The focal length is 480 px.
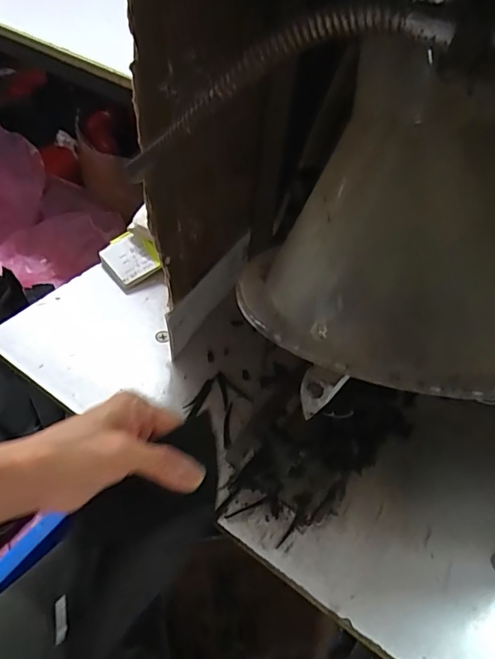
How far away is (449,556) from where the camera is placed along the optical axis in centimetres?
36.4

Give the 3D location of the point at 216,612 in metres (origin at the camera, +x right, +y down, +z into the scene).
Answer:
(-0.050, 0.464, 0.776)

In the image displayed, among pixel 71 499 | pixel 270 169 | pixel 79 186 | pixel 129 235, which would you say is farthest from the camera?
pixel 79 186

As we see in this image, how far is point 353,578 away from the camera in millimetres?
346

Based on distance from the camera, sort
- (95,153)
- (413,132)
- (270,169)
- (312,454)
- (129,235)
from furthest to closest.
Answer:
(95,153)
(129,235)
(270,169)
(312,454)
(413,132)

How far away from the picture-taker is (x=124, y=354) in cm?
46.0

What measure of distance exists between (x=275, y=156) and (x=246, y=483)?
11.90 inches

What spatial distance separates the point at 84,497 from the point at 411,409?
0.949 ft

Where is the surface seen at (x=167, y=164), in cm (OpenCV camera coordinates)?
(-5.6, -11.5, 33.5)

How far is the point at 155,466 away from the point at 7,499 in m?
0.094

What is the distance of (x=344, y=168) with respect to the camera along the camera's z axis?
26.2cm

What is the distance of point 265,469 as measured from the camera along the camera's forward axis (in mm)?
393

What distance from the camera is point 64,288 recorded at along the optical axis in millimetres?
509

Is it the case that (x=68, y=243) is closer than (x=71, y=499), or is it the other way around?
(x=71, y=499)

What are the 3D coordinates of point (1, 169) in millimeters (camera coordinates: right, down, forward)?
(-524, -341, 1018)

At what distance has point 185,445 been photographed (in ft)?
1.075

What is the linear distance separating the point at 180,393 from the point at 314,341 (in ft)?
0.755

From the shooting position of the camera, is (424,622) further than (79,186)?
No

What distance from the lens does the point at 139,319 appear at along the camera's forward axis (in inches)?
19.38

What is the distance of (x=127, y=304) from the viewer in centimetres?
50.7

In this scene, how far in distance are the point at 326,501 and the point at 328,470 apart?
2.6cm

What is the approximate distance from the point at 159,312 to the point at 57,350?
0.357 ft

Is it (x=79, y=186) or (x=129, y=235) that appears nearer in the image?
(x=129, y=235)
